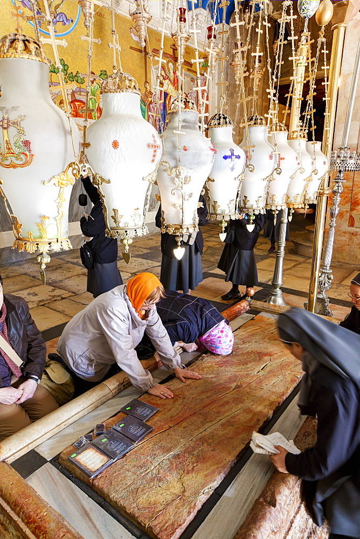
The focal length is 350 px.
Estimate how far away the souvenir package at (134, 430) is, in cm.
171.3
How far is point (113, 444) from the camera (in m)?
1.618
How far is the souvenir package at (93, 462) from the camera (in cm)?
152.1
